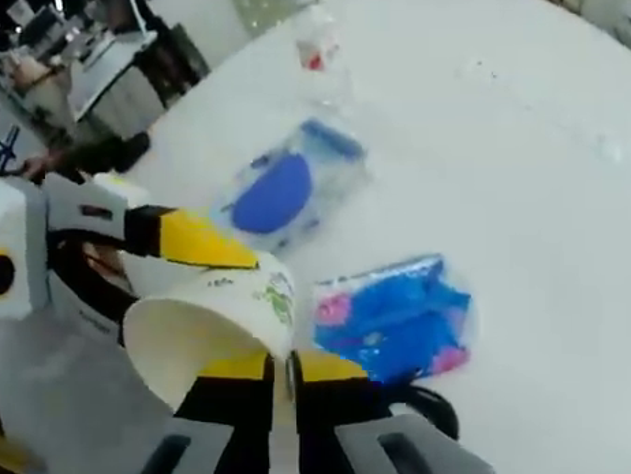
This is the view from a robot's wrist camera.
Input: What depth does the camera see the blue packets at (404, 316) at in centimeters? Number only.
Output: 21.2
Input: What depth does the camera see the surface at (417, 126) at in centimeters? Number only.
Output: 33.0
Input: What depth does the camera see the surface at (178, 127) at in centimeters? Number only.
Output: 47.0
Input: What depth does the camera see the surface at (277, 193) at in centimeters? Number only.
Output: 32.2
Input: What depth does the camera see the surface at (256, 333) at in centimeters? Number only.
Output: 9.3
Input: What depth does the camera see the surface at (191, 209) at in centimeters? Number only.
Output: 36.7
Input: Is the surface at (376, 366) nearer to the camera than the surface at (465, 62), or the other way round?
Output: surface at (376, 366)
